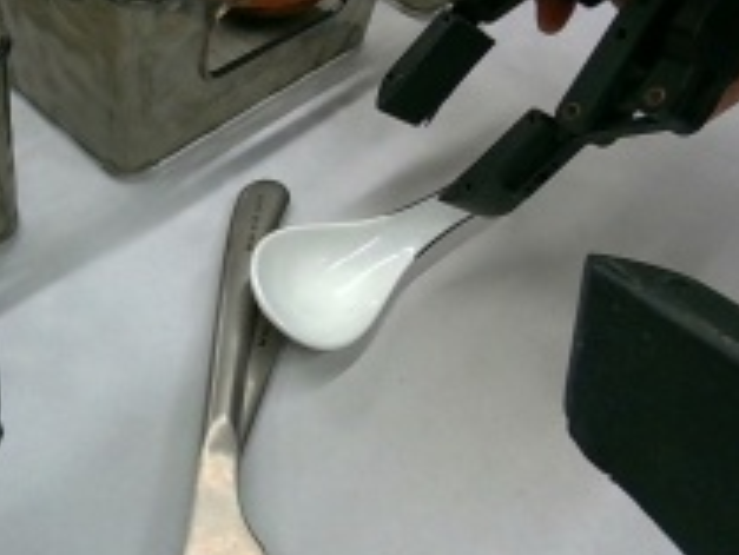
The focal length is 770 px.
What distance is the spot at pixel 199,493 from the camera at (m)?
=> It's 0.197m away.
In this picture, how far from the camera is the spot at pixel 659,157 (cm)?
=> About 36.0cm from the camera.
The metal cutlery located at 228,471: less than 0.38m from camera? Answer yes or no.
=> yes
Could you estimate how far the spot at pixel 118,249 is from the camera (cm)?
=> I'd estimate 25.0cm.
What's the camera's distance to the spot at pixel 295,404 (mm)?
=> Its depth is about 235mm.
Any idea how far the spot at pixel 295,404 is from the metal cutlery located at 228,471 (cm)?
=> Roughly 3.7cm.
